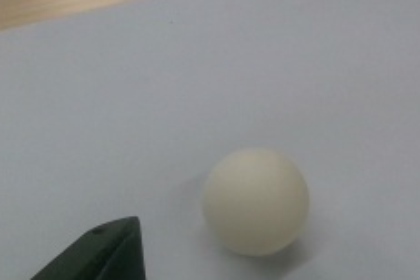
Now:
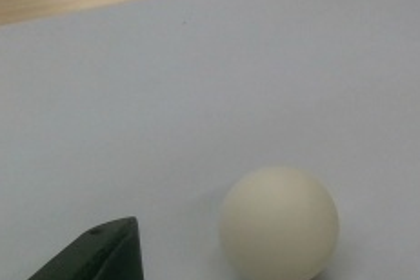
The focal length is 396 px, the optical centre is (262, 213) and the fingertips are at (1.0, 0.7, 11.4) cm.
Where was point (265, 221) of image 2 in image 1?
[241, 195]
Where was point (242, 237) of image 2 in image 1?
[222, 210]
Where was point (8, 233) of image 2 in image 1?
[13, 219]
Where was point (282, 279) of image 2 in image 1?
[257, 246]
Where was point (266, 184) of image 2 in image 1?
[243, 163]
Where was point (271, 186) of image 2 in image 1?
[248, 164]
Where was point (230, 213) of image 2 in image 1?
[210, 191]
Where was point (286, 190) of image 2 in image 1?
[260, 166]
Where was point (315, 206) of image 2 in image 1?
[286, 180]
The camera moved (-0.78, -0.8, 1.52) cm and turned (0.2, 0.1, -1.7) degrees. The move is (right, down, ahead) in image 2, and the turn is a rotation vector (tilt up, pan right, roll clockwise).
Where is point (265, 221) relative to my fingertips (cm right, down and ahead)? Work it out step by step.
Match in image 1: (241, 195)
Lens distortion: small
Without the rotation = (241, 195) rotated by (-0.2, -0.1, 1.7) degrees = (241, 196)
Shift in y = 196 - 221 = -25 px
Pixels from centre = 196 - 213 = -17 px
Depth = (focal length × move down - pixels from centre × move ahead) / shift = (396 × (-0.8) - (-17) × 1.52) / (-25) = (-316.8 - (-25.84)) / (-25) = -290.96 / (-25) = 11.6 cm
Right of the camera = (x - centre x) × depth / focal length = (265 - 262) × 11.6 / 396 = 0.1 cm
Down from the camera = (y - centre y) × depth / focal length = (221 - 213) × 11.6 / 396 = 0.2 cm
Offset = (right, down, depth) - fingertips = (0.1, 0.2, 11.6) - (1.0, 0.7, 11.4) = (-0.9, -0.5, 0.2) cm
Between the fingers? yes
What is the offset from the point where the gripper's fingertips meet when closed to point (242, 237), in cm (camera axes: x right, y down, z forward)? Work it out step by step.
Match in image 1: (222, 210)
Lens distortion: small
Without the rotation = (222, 210) rotated by (-0.2, -0.1, 1.7) degrees = (221, 210)
Shift in y = 210 - 237 = -27 px
Pixels from centre = 210 - 213 = -3 px
Depth = (focal length × move down - pixels from centre × move ahead) / shift = (396 × (-0.8) - (-3) × 1.52) / (-27) = (-316.8 - (-4.56)) / (-27) = -312.24 / (-27) = 11.6 cm
Right of the camera = (x - centre x) × depth / focal length = (242 - 262) × 11.6 / 396 = -0.6 cm
Down from the camera = (y - centre y) × depth / focal length = (237 - 213) × 11.6 / 396 = 0.7 cm
Offset = (right, down, depth) - fingertips = (-0.6, 0.7, 11.6) - (1.0, 0.7, 11.4) = (-1.6, 0.0, 0.2) cm
Between the fingers? yes
